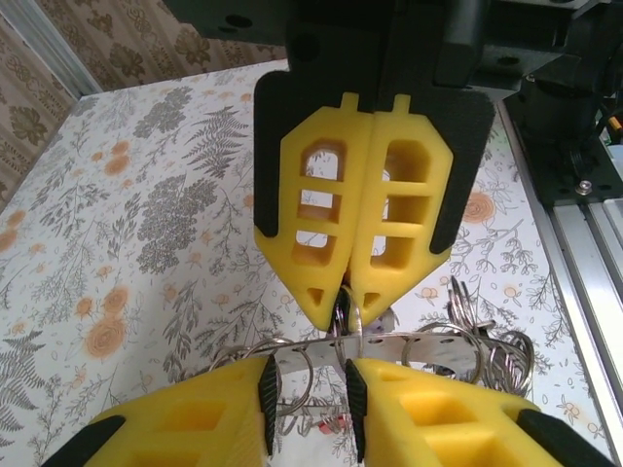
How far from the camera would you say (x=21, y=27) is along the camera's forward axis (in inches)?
25.62

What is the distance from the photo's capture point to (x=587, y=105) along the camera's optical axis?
1.143 feet

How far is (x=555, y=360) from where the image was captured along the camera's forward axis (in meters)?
0.286

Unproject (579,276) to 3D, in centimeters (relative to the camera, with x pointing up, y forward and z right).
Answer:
(-3.6, 31.9, 22.5)

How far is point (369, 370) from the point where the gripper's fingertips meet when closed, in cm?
1.5

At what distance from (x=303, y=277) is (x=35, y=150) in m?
0.768

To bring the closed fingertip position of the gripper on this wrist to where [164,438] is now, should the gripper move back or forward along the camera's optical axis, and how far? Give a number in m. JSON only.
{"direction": "back", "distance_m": 0.034}

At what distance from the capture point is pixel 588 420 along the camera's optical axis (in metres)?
0.261

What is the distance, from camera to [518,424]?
0.061 metres

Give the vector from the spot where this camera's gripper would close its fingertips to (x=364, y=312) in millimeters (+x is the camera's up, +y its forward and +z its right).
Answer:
(12, 16, 13)

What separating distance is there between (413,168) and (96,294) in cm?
43.7

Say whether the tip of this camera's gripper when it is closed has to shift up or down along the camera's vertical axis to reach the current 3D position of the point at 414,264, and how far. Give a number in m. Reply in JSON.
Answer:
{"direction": "up", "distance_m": 0.026}

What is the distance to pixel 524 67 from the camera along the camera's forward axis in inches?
4.32

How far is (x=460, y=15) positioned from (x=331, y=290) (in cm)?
7.2

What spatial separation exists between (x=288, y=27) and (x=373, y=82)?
0.073ft

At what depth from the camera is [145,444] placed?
5.9cm

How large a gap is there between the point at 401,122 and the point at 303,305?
56mm

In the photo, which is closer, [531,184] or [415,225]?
[415,225]

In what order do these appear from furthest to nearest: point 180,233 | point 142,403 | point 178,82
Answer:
point 178,82 → point 180,233 → point 142,403

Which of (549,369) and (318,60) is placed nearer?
(318,60)

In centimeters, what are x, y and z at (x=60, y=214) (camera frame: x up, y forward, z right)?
(2.7, 52.7, -35.6)

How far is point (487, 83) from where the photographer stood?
0.119 meters

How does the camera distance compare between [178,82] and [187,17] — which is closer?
[187,17]

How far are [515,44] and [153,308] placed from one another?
0.395m

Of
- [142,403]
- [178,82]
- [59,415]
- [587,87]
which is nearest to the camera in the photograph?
[142,403]

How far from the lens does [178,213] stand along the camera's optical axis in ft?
1.556

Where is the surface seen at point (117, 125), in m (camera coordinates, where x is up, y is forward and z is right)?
(0.183, 0.632, -0.332)
